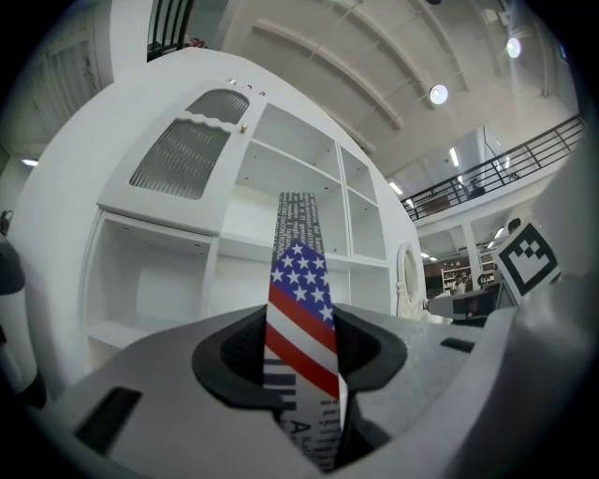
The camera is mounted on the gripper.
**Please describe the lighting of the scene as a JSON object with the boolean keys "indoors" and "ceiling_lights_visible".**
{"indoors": true, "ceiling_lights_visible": true}

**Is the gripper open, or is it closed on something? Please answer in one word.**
Closed

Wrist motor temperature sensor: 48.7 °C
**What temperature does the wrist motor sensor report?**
48.7 °C

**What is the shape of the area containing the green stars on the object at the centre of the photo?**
The stars on that object are white, not green, and they lie on a blue area with slanted edges.

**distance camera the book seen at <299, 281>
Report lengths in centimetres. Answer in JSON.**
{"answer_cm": 10.5}

